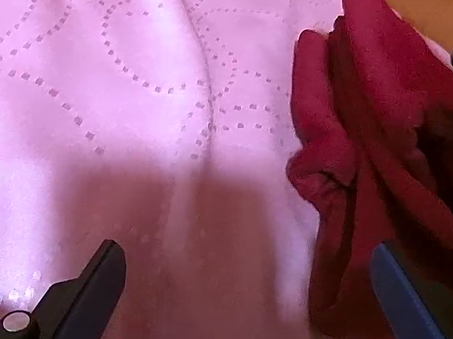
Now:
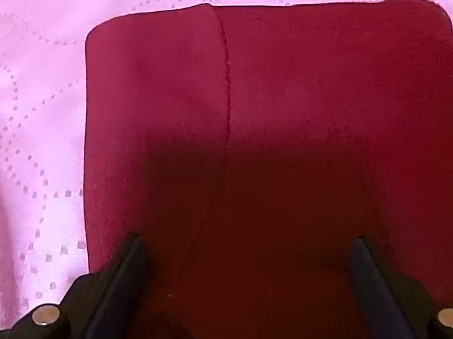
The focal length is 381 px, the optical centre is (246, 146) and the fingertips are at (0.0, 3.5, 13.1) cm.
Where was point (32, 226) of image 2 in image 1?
[221, 82]
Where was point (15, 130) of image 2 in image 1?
[202, 14]
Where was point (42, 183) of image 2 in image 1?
[231, 60]
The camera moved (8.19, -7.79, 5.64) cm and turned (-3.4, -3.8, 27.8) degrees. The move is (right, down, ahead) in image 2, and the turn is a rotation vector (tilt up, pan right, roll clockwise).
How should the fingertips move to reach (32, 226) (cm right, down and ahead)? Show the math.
Same point in image 1: (221, 82)
Lens distortion: too large to triangulate
Depth by eye ~ 15.3 cm
Right of the camera ~ -9.9 cm
Down from the camera ~ 3.7 cm
From the fingertips = (right, down, depth) - fingertips = (-9.9, 3.7, 15.3) - (0.0, 3.5, 13.1) = (-9.9, 0.2, 2.2) cm
Is that point where the fingertips would close? no
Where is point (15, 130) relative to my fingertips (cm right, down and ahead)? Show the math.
Same point in image 1: (202, 14)
Lens distortion: too large to triangulate
Depth by eye ~ 19.6 cm
Right of the camera ~ -13.7 cm
Down from the camera ~ -1.0 cm
From the fingertips = (right, down, depth) - fingertips = (-13.7, -1.0, 19.6) - (0.0, 3.5, 13.1) = (-13.7, -4.5, 6.5) cm
Is that point where the fingertips would close? no
